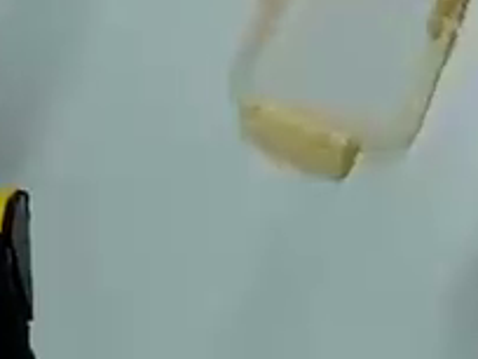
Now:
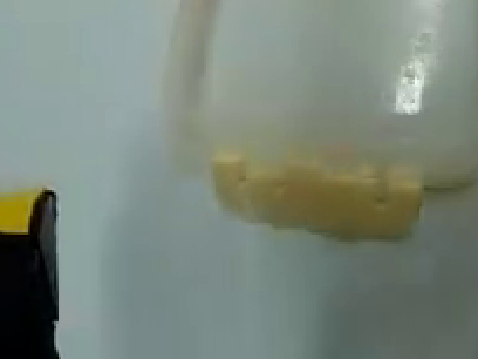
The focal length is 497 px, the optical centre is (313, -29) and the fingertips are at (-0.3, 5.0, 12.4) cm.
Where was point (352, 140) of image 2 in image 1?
[327, 108]
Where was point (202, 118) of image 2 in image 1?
[249, 84]
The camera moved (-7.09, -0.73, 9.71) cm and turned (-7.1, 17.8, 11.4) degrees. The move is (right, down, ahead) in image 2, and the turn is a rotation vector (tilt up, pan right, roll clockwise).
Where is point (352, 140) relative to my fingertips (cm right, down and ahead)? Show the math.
In image 1: (327, 108)
Lens distortion: small
Without the rotation = (327, 108) rotated by (7.1, -17.8, -11.4) degrees = (193, 57)
Shift in x = 193 - 352 = -159 px
Pixels from centre = 193 - 313 = -120 px
Depth = (focal length * move right - pixels from centre * move ahead) / shift = (497 * (-7.09) - (-120) * 9.71) / (-159) = (-3523.73 - (-1165.2)) / (-159) = -2358.53 / (-159) = 14.8 cm
Right of the camera ≈ 1.2 cm
Down from the camera ≈ 5.3 cm
From the fingertips = (right, down, depth) - fingertips = (1.2, 5.3, 14.8) - (-0.3, 5.0, 12.4) = (1.5, 0.3, 2.4) cm
Between the fingers? no
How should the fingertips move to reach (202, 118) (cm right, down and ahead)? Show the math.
In image 1: (249, 84)
Lens distortion: small
Without the rotation = (249, 84) rotated by (7.1, -17.8, -11.4) degrees = (104, 55)
Shift in x = 104 - 202 = -98 px
Pixels from centre = 104 - 313 = -209 px
Depth = (focal length * move right - pixels from centre * move ahead) / shift = (497 * (-7.09) - (-209) * 9.71) / (-98) = (-3523.73 - (-2029.39)) / (-98) = -1494.34 / (-98) = 15.2 cm
Right of the camera ≈ -3.6 cm
Down from the camera ≈ 4.7 cm
From the fingertips = (right, down, depth) - fingertips = (-3.6, 4.7, 15.2) - (-0.3, 5.0, 12.4) = (-3.3, -0.3, 2.8) cm
Between the fingers? no
